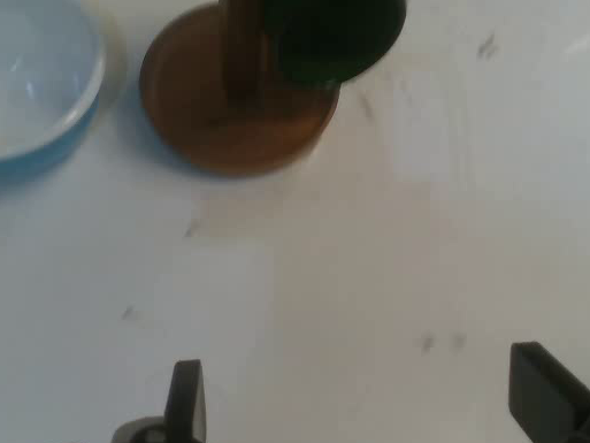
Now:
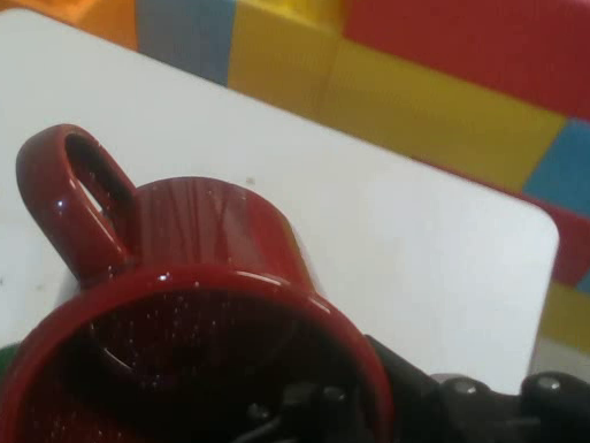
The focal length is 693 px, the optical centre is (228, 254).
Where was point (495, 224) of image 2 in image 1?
out of view
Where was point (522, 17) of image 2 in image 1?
out of view
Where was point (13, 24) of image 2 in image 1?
out of view
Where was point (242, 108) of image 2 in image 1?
out of view
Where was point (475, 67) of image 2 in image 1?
out of view
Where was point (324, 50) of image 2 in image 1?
out of view
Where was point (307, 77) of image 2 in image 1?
out of view
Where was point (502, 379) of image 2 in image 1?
out of view
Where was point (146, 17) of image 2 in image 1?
out of view
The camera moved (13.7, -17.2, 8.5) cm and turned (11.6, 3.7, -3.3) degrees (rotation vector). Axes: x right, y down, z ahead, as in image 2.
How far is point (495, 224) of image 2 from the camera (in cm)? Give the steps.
In image 1: out of view, so can't triangulate
Estimated depth ≈ 63.1 cm
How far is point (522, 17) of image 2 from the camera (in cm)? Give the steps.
In image 1: out of view, so can't triangulate
Estimated depth ≈ 81.9 cm
